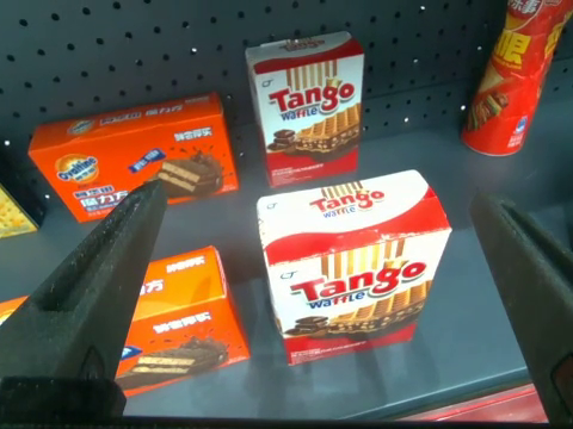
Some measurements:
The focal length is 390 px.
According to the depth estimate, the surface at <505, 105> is 15 in from the camera.
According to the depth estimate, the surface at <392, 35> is 15 in from the camera.
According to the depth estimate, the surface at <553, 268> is 4 in from the camera.
